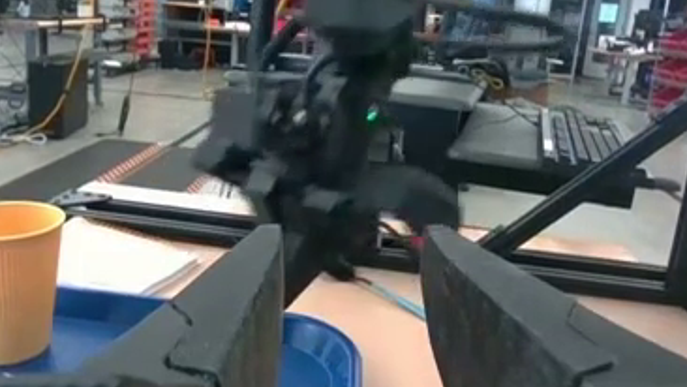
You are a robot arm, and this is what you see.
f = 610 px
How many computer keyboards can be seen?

There is one keyboard.

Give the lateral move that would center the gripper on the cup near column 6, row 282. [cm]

left by 23.5 centimetres

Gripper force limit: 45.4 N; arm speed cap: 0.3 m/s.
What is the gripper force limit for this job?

45.4 N

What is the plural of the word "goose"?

Geese

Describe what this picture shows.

Two dark gripper fingers reach over a table with a cup and a blue tray, with a blurry black robot arm ahead and a cluttered workshop behind.

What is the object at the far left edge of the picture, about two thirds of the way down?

An orange cup

